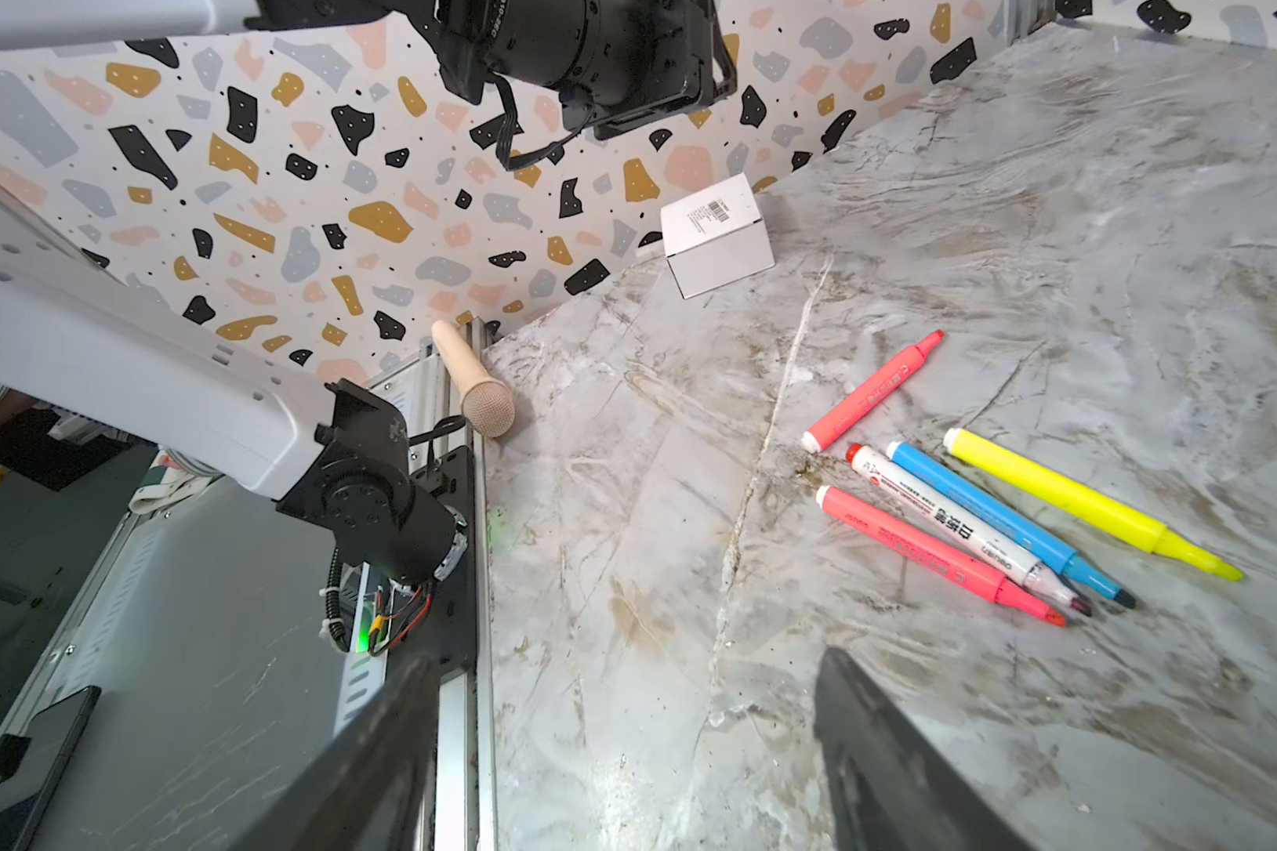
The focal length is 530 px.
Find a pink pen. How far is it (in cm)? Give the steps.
Pixel: (873, 392)
Endpoints: (806, 449), (942, 332)
Span in pixels = sqrt((942 - 806)^2 + (449 - 332)^2) = 179 px
Real span: about 12.2 cm
Distance from the camera = focal length * real span / span in pixels = 530 * 12.2 / 179 = 36.1 cm
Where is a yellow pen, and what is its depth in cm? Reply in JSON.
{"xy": [1092, 505], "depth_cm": 25.9}
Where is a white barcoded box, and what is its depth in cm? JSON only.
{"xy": [716, 244], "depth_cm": 47.8}
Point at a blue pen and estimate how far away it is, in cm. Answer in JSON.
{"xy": [1010, 520], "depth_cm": 26.8}
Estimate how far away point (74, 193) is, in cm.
50.3
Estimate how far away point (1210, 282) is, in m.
0.316
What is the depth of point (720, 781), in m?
0.262
